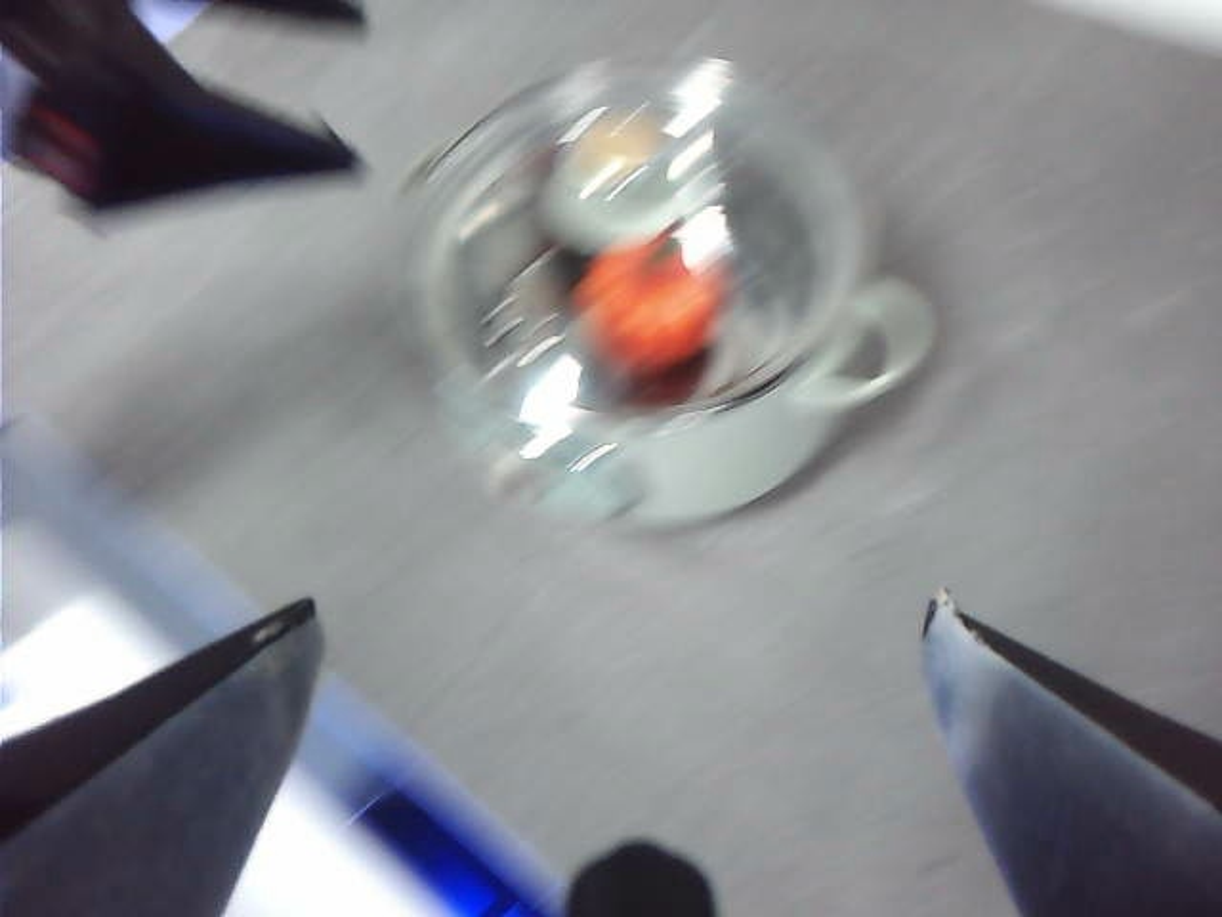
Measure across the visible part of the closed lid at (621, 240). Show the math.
Actual size ≈ 23.5 cm
Endpoints: (422, 258), (856, 219)
Size in pixels = √((856 − 422)² + (258 − 219)²) = 436 px
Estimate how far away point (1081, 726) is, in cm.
9.4
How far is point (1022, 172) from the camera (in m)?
0.614
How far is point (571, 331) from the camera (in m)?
0.576
